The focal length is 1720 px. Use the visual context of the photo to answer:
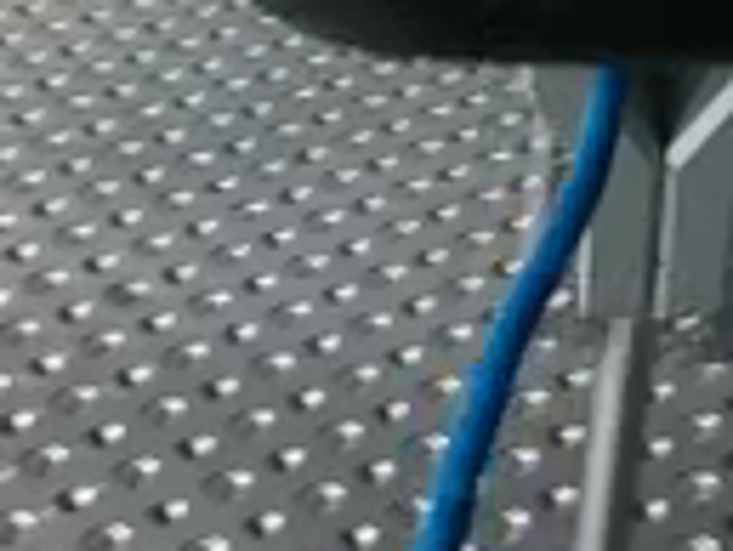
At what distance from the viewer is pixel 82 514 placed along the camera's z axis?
36.8 cm

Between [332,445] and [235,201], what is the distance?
9.4cm

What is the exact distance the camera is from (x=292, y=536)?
0.36 m

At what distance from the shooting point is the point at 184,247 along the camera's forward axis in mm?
445

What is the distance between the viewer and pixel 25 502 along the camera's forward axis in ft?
1.22

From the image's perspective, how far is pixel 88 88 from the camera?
0.51 metres

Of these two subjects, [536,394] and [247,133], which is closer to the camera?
[536,394]

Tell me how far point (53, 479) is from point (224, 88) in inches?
6.58

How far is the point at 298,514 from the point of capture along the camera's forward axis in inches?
14.53

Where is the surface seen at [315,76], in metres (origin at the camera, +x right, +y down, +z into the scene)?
(-0.015, -0.059, 0.514)

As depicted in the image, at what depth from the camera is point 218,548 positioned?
1.192 feet

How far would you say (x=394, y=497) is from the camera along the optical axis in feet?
1.23

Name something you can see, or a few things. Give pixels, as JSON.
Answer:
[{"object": "cable", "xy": [468, 434]}]

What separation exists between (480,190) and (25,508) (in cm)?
15.9

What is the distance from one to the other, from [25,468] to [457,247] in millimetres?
127

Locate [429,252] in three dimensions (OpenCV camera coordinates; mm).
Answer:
(16, -6, 446)
